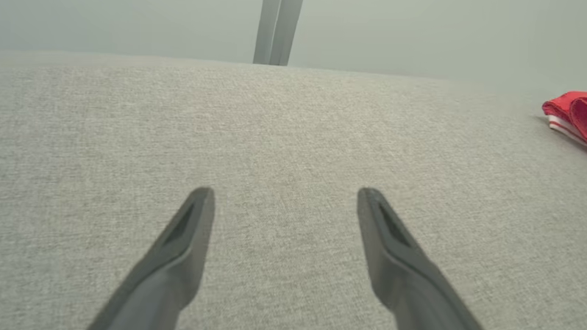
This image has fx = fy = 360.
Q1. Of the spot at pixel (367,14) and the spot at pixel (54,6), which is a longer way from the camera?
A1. The spot at pixel (367,14)

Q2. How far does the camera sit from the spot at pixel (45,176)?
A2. ~171 millimeters

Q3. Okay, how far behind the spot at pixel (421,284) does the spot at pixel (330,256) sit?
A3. ~100 millimeters

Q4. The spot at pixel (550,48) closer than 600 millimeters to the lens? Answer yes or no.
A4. No

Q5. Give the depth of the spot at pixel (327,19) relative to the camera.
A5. ~697 millimeters

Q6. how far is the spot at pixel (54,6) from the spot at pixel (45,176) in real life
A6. ~479 millimeters

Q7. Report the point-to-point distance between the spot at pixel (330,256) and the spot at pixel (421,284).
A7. ~103 millimeters

